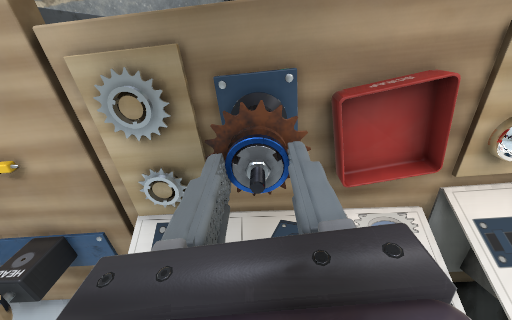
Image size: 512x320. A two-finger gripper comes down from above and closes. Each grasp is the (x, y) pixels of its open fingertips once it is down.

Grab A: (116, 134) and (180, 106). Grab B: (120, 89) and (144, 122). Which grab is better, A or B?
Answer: A

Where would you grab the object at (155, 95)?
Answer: [[105, 65], [160, 138]]

